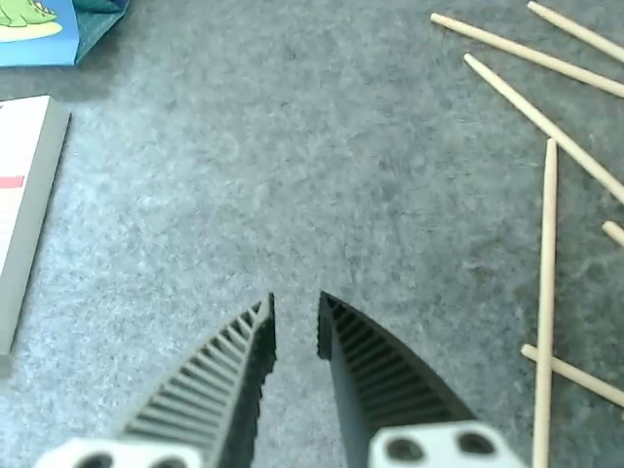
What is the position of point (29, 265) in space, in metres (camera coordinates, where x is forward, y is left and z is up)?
(0.308, 0.195, -0.021)

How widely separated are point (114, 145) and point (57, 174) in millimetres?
51

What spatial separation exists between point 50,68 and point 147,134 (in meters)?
0.13

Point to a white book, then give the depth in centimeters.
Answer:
(29,195), 31.0 centimeters

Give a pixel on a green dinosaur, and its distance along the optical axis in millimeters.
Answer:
(39, 23), 316 millimeters

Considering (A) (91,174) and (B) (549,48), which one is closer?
(B) (549,48)

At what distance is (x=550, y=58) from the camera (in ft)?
0.80

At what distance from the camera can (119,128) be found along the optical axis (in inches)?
12.77

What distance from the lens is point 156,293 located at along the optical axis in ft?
0.90

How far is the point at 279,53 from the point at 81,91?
0.17 meters

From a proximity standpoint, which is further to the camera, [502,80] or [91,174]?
[91,174]

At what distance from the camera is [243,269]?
10.33 inches

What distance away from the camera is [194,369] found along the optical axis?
0.317ft

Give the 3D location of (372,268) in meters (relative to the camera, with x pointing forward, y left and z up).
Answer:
(0.240, -0.034, -0.018)

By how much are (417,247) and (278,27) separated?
18.8cm

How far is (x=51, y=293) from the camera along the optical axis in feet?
0.98

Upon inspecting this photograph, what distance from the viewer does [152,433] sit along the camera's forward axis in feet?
0.26

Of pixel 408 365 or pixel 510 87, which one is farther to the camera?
pixel 510 87

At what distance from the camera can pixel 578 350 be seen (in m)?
0.20
